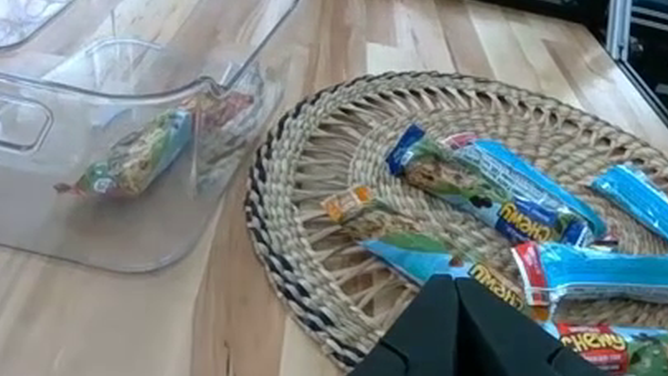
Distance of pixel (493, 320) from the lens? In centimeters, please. 7.9 centimeters
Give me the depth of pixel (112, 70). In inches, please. 17.3 inches
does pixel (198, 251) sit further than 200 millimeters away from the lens yes
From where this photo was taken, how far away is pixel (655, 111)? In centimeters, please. 52.6 centimeters
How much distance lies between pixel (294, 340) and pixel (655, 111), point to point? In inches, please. 18.7 inches
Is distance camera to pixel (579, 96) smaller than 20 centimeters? no
